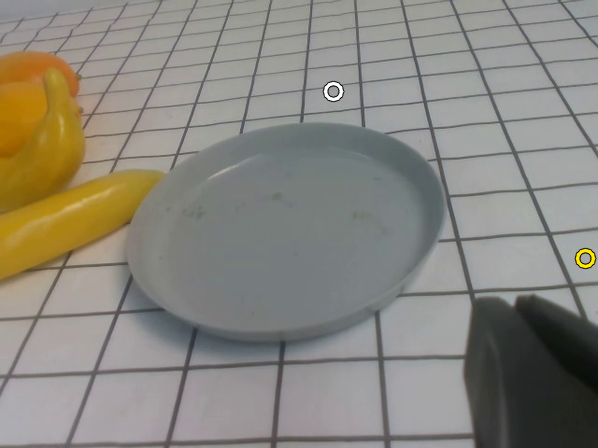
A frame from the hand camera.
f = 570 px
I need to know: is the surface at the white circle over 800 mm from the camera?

no

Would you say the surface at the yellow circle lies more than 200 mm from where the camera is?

yes

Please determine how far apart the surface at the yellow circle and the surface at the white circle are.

The distance is about 265 mm.

